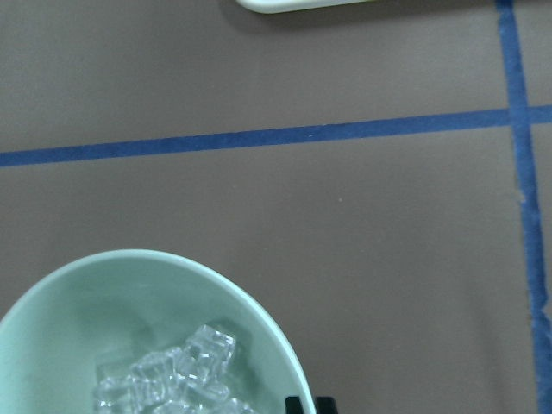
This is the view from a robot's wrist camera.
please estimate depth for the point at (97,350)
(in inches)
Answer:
About 7.7 in.
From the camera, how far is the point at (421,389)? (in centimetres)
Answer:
The camera is 20.7 cm from the point at (421,389).
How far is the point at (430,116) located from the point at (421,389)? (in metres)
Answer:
Roughly 0.148 m in a straight line.
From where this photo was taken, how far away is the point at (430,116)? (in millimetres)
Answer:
Close to 225 mm.
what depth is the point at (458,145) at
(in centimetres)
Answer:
Looks like 22.0 cm.
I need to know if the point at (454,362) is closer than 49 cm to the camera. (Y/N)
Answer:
Y
